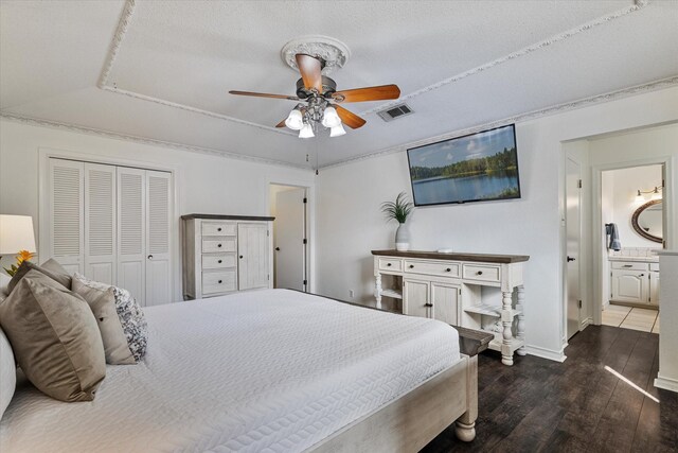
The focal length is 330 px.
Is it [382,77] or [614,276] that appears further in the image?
[614,276]

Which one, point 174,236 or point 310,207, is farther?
point 310,207

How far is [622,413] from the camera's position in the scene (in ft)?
7.07

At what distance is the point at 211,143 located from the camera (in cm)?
424

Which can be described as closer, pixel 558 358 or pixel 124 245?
pixel 558 358

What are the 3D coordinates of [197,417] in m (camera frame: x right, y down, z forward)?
(-0.42, 0.57, 0.97)

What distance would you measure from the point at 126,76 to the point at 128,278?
2.19 meters

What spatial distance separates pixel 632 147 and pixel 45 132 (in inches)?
256

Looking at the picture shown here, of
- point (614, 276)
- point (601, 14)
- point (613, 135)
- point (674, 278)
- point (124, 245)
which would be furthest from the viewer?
point (614, 276)

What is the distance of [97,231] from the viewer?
3570 mm

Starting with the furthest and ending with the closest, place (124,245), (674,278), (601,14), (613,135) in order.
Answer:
(124,245) > (613,135) > (674,278) > (601,14)

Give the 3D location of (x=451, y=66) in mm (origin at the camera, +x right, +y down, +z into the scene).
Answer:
(916, -1299, 2654)

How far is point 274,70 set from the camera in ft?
8.86

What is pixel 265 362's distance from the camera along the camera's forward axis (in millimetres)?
1346

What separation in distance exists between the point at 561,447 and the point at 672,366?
56.2 inches

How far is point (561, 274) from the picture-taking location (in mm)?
3168

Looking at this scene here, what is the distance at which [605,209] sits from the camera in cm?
562

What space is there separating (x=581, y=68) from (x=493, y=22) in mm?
977

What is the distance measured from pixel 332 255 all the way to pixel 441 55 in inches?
135

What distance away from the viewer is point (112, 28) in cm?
213

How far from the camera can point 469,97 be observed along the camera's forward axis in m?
3.13

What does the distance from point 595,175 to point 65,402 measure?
5.30 metres

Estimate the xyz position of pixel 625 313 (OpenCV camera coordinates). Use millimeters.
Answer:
(4189, 1270, 4777)
